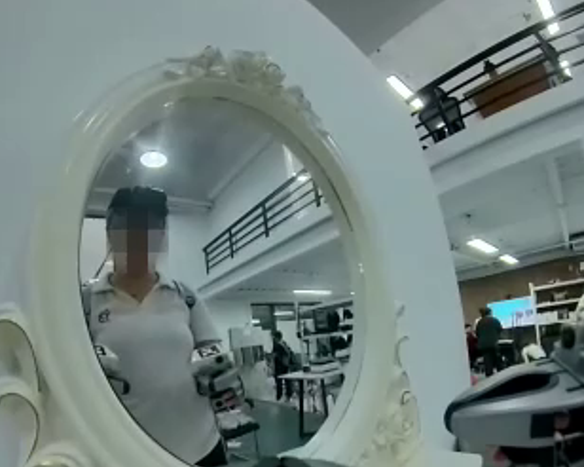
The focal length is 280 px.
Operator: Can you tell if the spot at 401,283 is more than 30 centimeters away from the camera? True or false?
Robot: true
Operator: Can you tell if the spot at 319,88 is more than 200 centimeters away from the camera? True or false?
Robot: false
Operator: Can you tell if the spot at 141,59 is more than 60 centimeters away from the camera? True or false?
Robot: false
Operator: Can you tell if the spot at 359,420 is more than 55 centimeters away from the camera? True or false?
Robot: false
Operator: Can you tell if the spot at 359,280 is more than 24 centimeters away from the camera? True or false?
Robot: true
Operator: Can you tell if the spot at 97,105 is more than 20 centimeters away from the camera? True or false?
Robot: true
